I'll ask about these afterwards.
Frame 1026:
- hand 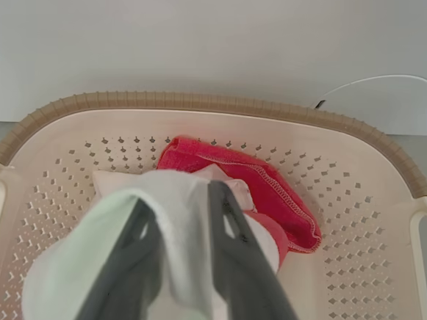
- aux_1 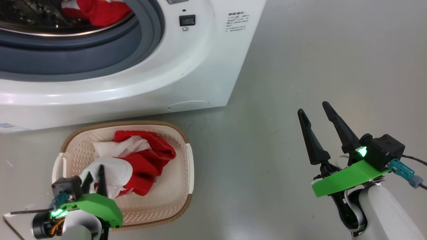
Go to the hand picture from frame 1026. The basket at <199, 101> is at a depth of 9.8 inches.
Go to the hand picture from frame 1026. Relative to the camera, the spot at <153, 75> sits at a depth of 10.5 inches.
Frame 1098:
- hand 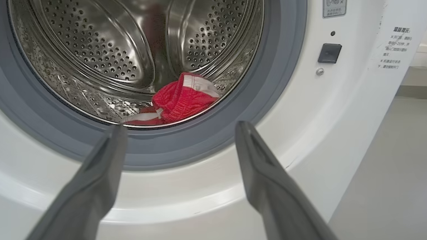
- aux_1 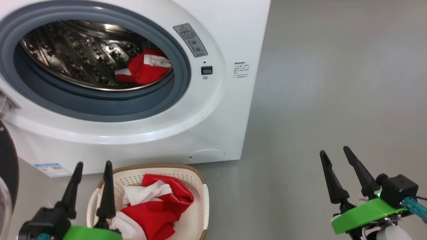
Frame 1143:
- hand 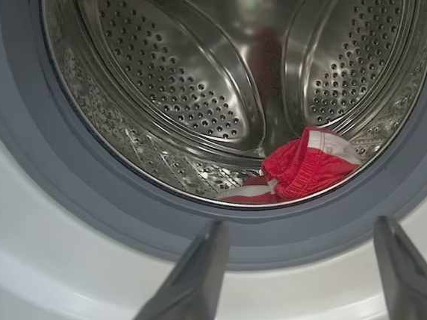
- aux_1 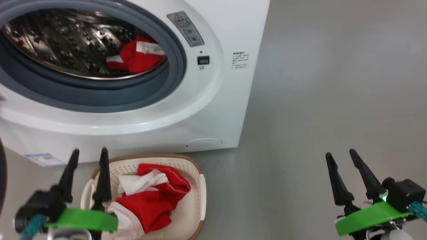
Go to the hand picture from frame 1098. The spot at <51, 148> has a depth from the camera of 11.9 inches.
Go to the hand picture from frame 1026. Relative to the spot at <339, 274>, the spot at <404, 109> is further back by 2.5 inches.
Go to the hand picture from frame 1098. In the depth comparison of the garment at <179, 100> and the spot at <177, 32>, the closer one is the garment at <179, 100>.
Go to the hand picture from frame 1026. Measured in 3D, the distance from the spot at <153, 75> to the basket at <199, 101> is 1.8 inches.
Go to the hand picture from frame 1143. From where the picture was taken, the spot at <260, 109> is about 22.4 inches away.
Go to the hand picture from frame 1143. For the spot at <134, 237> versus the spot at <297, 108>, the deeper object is the spot at <297, 108>.
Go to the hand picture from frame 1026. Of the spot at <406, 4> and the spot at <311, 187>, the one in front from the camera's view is the spot at <406, 4>.
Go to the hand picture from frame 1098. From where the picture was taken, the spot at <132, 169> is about 14.0 inches away.
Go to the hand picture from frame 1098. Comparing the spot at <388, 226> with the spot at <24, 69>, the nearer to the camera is the spot at <24, 69>.
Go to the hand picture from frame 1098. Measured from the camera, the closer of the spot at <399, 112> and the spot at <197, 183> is the spot at <197, 183>.
